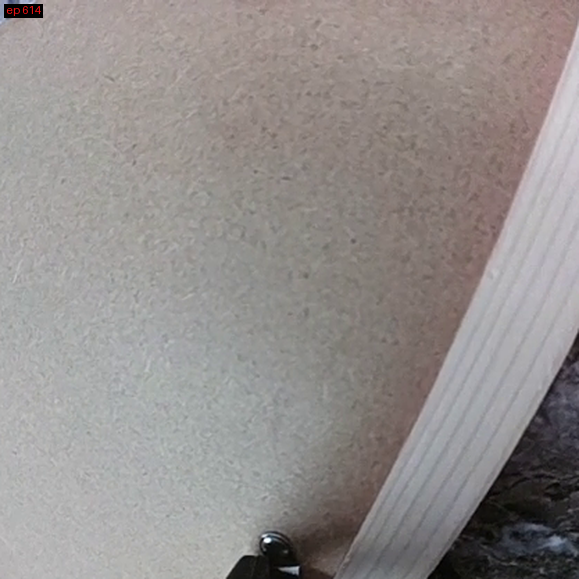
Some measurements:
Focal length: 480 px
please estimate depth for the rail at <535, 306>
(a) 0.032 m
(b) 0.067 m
b
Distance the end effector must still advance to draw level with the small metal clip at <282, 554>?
0.008 m
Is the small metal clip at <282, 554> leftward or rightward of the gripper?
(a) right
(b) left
b
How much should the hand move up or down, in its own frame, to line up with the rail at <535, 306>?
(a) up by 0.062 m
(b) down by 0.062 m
a
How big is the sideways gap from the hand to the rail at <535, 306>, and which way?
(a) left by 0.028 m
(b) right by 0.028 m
b
